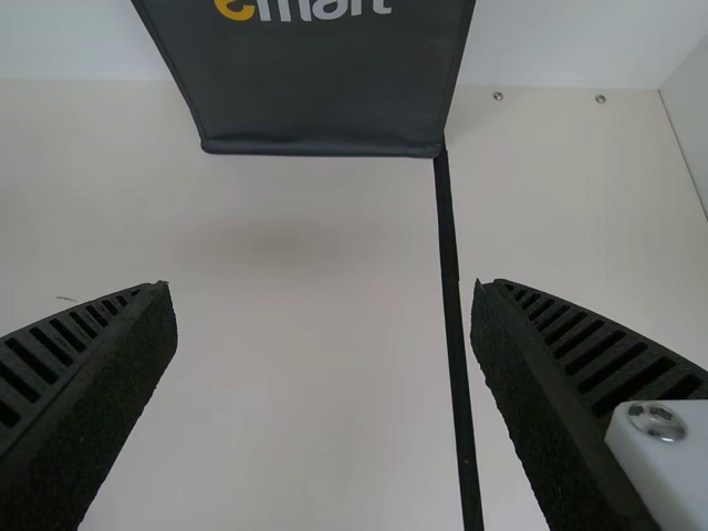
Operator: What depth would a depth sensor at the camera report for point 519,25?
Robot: 0.519 metres.
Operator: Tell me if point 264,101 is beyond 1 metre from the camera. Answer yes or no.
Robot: No.
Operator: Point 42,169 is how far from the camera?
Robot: 0.529 metres.
